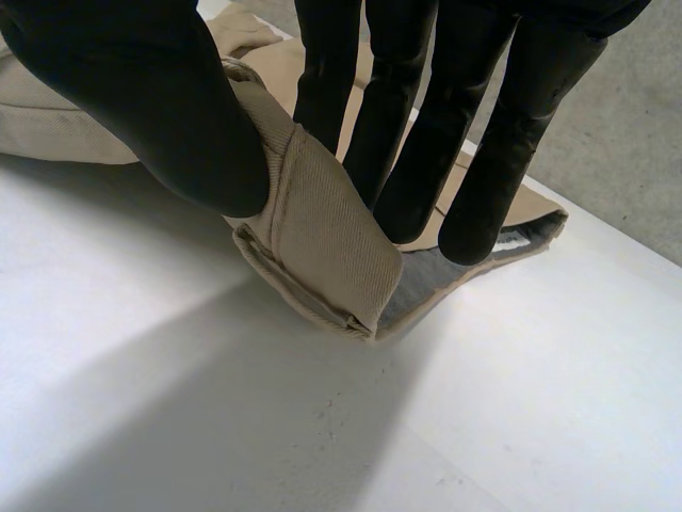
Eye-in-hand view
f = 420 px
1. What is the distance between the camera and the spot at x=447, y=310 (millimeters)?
232 millimeters or so.
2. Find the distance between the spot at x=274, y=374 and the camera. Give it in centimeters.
That's 15.5 centimeters.
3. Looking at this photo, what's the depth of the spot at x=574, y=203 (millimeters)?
The depth is 592 millimeters.
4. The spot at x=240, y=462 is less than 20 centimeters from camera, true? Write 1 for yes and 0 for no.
1
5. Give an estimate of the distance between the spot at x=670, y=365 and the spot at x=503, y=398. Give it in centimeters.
The distance is about 18.7 centimeters.
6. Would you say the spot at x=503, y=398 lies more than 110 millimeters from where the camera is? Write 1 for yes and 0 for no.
1
